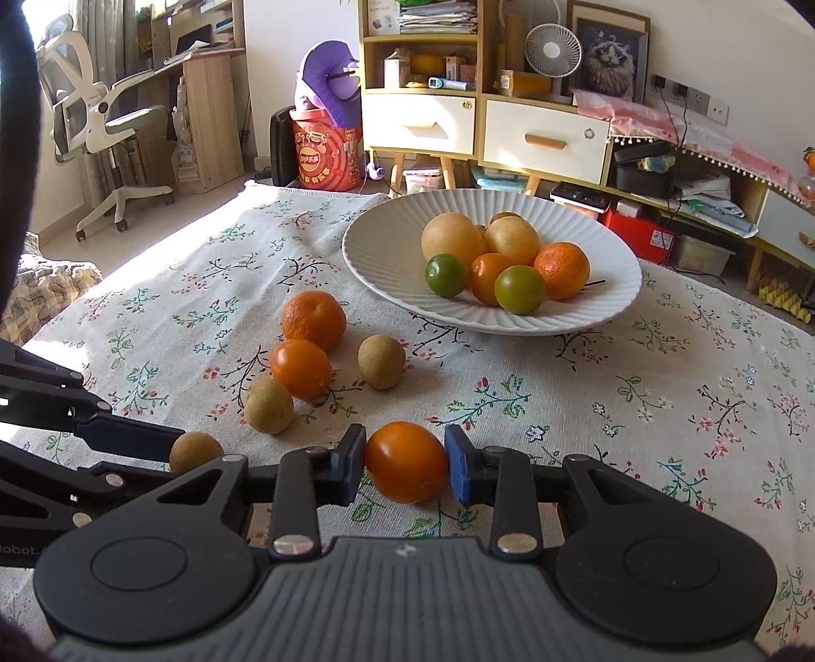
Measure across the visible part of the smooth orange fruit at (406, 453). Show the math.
Physical size: about 3.2 cm
Edge pixels: (406, 421), (406, 504)
Apparent size = 504 - 421 = 83 px
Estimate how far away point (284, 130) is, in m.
1.183
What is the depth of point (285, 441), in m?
0.171
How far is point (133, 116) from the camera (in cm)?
110.5
